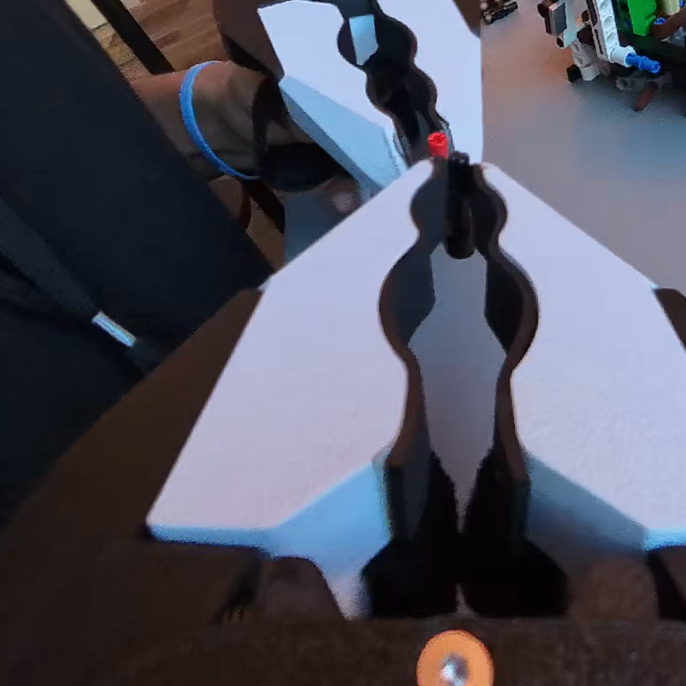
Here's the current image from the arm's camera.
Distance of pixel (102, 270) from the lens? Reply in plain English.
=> It's about 24.1 cm away.
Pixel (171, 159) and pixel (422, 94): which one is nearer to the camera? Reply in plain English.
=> I'd say pixel (422, 94).
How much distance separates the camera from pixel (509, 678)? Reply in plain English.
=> Roughly 5.3 cm from the viewpoint.
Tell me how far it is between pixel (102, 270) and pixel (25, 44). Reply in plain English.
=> 7.9 cm
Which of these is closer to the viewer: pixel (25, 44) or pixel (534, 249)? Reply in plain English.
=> Closer: pixel (534, 249)
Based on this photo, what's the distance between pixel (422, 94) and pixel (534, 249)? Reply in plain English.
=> 10.0 cm or so.
